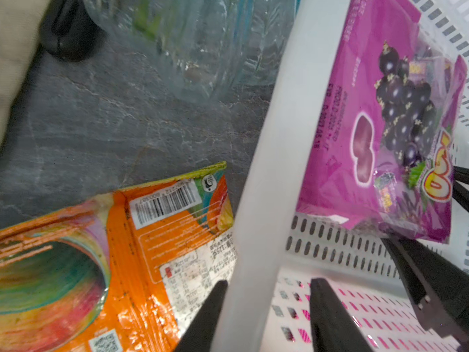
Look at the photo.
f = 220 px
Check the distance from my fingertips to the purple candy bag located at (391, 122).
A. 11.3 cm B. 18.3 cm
A
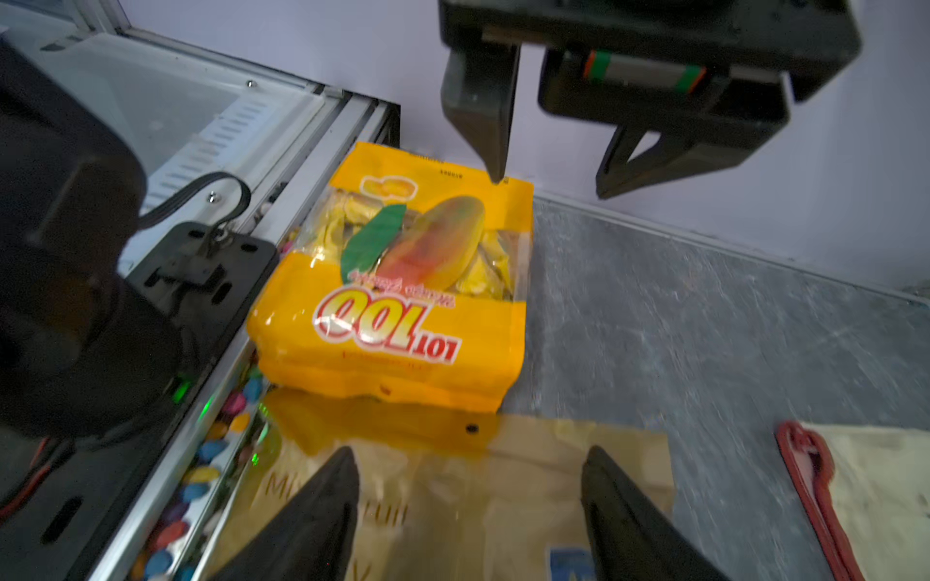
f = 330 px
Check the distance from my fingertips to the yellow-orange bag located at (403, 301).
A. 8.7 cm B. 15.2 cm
A
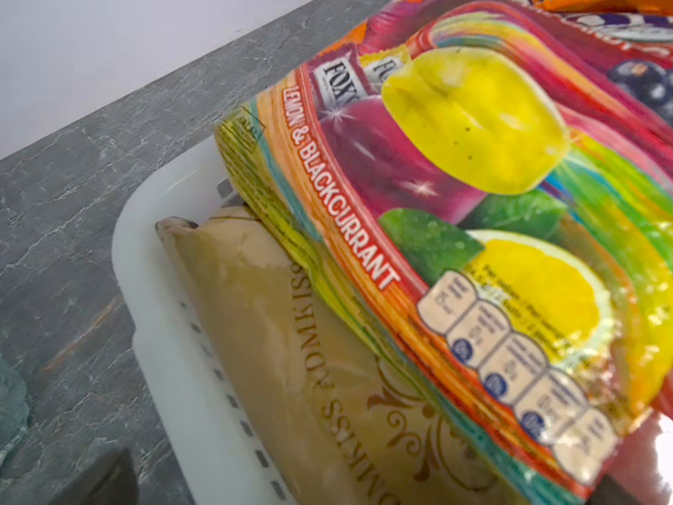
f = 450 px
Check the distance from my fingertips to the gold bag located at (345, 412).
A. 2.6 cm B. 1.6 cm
A
